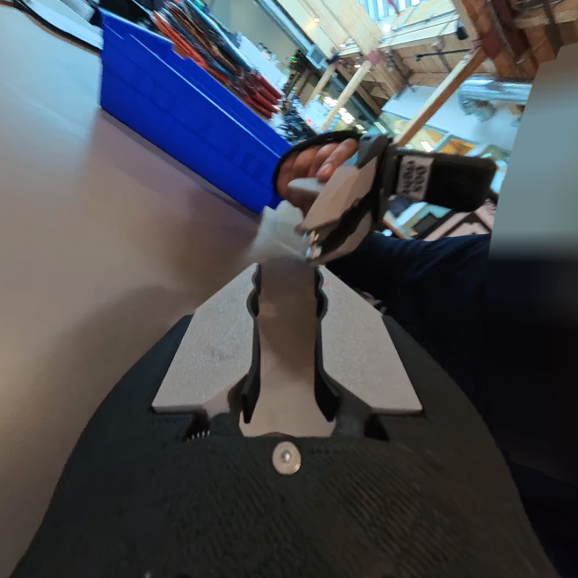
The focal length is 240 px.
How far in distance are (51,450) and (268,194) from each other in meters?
0.381

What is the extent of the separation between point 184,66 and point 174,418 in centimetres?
62.1

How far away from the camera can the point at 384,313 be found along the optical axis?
1.407 ft

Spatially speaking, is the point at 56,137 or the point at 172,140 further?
the point at 172,140

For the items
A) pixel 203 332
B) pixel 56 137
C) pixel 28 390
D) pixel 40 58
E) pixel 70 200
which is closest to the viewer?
pixel 203 332

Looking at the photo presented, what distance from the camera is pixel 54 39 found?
0.389 meters

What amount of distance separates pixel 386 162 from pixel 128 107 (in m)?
0.362

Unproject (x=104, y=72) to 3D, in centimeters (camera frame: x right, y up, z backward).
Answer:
(-23.8, 27.9, -31.2)

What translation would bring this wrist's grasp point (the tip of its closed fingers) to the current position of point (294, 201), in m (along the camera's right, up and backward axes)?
(0.006, 0.078, -0.104)

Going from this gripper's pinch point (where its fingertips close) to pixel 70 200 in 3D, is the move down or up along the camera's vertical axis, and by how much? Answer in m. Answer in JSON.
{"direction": "up", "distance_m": 0.062}

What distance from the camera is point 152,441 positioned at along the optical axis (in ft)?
0.184

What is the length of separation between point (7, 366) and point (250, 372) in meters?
0.141

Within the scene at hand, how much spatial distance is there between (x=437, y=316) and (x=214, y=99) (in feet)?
1.861

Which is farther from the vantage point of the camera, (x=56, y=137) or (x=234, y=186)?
(x=234, y=186)

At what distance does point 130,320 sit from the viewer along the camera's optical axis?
0.176 m

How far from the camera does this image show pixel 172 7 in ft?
4.106

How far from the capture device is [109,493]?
4.8 centimetres

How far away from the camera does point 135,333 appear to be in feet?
0.565

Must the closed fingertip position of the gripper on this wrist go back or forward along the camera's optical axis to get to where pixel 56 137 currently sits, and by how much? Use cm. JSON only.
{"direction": "forward", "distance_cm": 9.7}

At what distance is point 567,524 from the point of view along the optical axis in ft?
0.710

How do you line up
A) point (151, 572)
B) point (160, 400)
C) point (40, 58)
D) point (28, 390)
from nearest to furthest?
point (151, 572) < point (160, 400) < point (28, 390) < point (40, 58)

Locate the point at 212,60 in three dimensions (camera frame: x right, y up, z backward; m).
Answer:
(-0.413, 1.235, -1.313)

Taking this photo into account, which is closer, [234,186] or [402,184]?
[402,184]

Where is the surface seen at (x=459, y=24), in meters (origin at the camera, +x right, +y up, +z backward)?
(2.345, 3.644, -3.341)

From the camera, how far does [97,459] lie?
53 mm

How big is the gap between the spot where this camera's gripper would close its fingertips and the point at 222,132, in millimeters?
301

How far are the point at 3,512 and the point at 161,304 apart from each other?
5.06 inches
